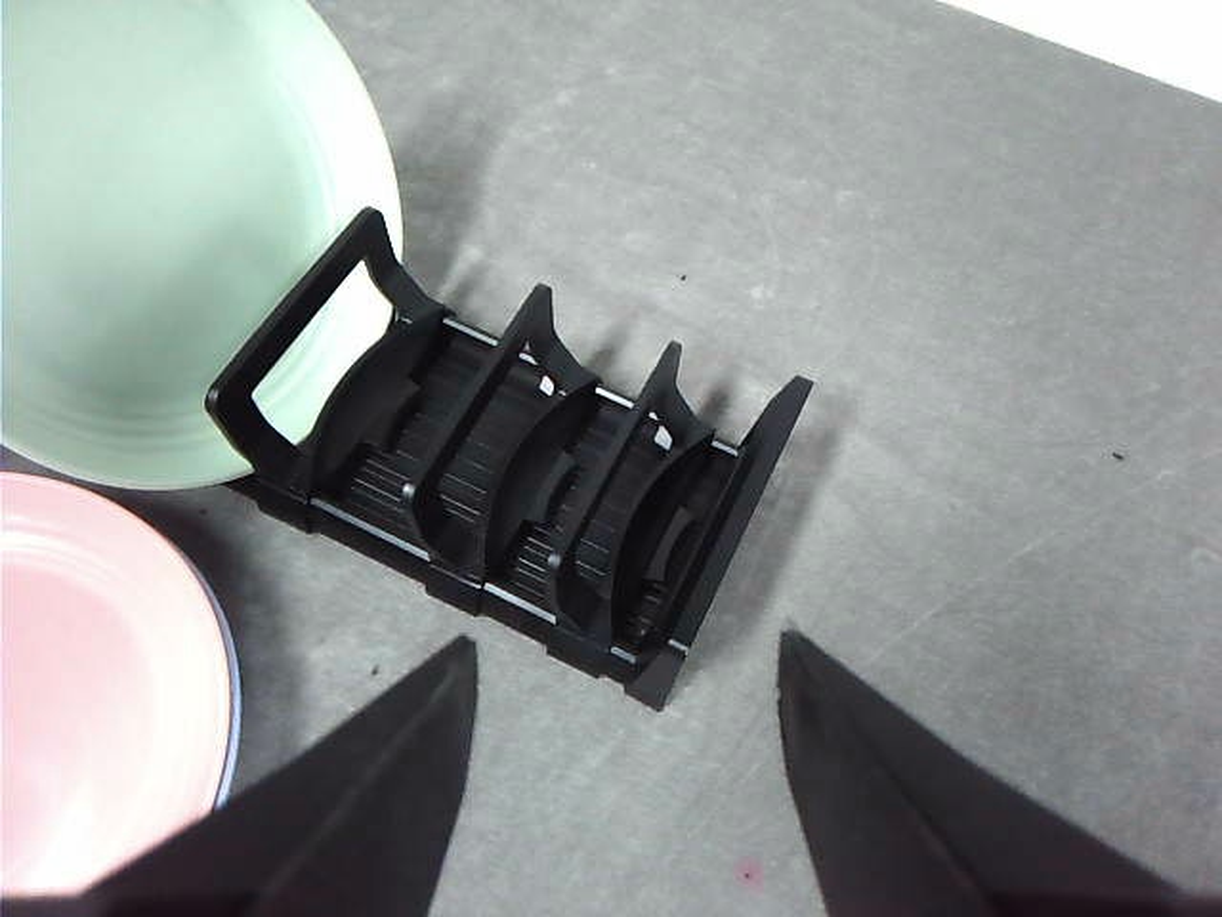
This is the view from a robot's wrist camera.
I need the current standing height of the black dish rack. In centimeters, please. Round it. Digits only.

8

